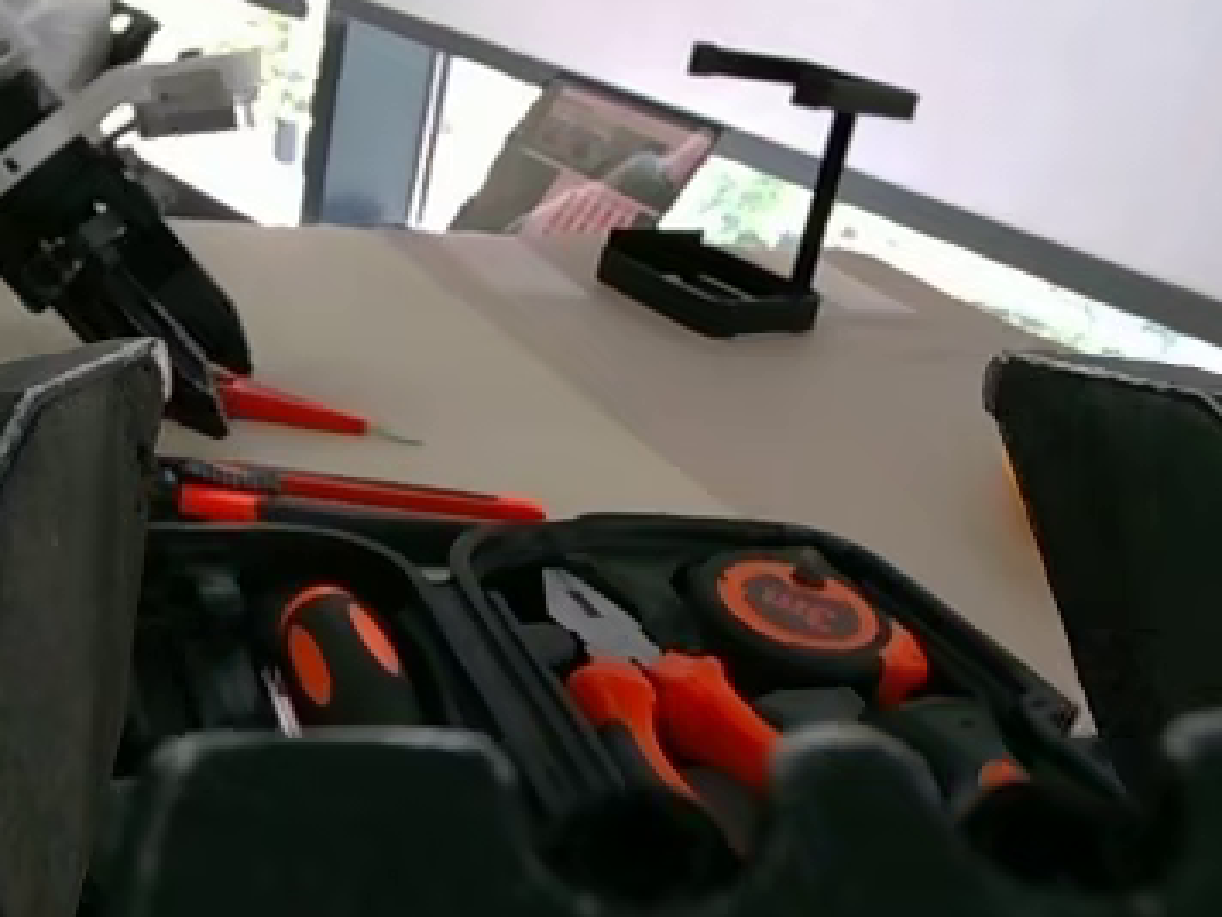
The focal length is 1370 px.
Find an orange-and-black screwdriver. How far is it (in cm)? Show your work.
Pixel: (344, 661)
Opposite edges: (290, 673), (397, 648)
Apparent span = sqrt((397 - 290)**2 + (673 - 648)**2) = 110 px
Physical span ~ 2.5 cm
Depth = focal length * physical span / apparent span = 1370 * 2.5 / 110 = 31.1 cm
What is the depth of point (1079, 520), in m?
0.091
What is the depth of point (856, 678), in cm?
35.2
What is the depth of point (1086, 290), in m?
0.946
